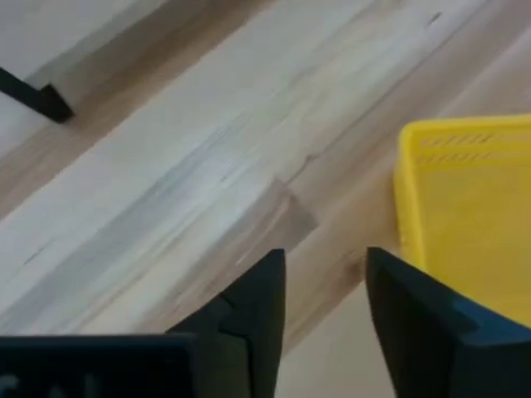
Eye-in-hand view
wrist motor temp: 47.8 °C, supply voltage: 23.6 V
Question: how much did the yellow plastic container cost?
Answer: Can't tell the price of the yellow container from a photo.

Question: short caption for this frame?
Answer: Gripper over wood-look floor beside yellow bin

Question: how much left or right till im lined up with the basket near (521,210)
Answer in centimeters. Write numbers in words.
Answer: Fourteen centimetres right.

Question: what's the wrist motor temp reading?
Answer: 47.8 °C

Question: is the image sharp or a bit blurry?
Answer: a bit blurry

